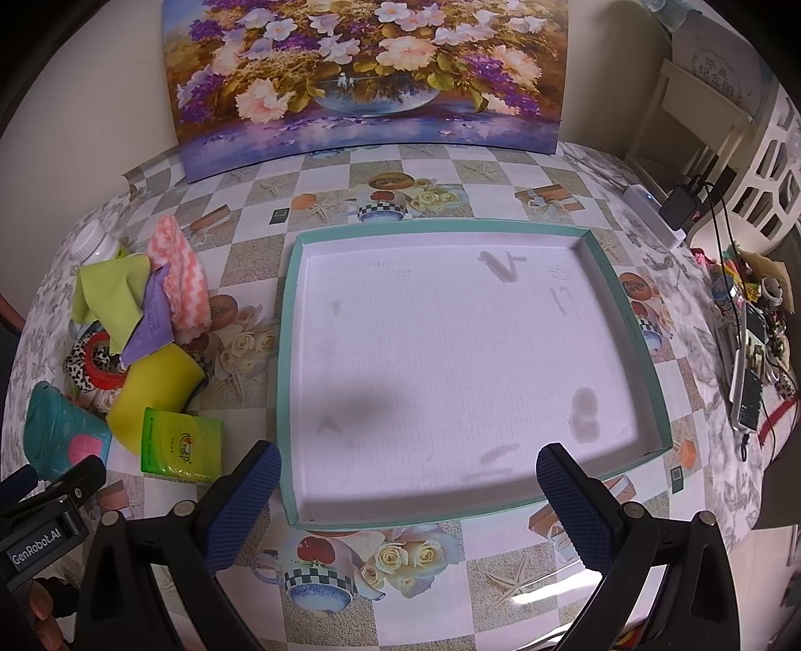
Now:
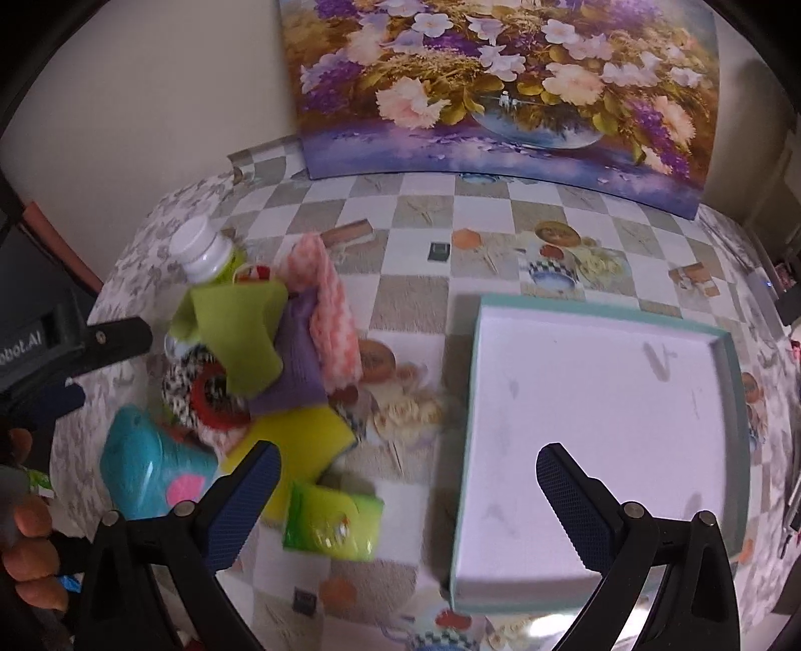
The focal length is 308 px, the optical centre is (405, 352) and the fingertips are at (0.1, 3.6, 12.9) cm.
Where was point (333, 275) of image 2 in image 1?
[185, 245]
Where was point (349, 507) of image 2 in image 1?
[192, 427]
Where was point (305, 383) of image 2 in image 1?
[158, 329]
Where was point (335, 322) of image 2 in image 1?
[188, 282]
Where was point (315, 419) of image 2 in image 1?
[167, 357]
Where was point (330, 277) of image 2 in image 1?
[182, 246]
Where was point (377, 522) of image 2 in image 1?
[218, 440]
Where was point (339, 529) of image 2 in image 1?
[184, 448]
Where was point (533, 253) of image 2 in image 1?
[364, 200]
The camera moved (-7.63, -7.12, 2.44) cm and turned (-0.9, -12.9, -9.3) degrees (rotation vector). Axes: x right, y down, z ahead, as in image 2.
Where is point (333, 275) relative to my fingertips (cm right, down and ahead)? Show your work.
Same point in image 1: (185, 245)
Lens distortion: too large to triangulate
Estimated depth ≈ 22.6 cm
Right of the camera ≈ -5.5 cm
Down from the camera ≈ -5.9 cm
From the fingertips = (right, down, depth) - fingertips = (-5.5, -5.9, 22.6) - (0.1, 3.6, 12.9) = (-5.6, -9.5, 9.7) cm
Would closing now pinch that exact spot? no
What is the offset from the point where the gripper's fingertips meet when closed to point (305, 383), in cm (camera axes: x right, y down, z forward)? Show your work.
Same point in image 1: (158, 329)
Lens distortion: too large to triangulate
Estimated depth ≈ 19.6 cm
Right of the camera ≈ -6.7 cm
Down from the camera ≈ 2.1 cm
From the fingertips = (right, down, depth) - fingertips = (-6.7, 2.1, 19.6) - (0.1, 3.6, 12.9) = (-6.8, -1.5, 6.7) cm
Would closing now pinch that exact spot? no
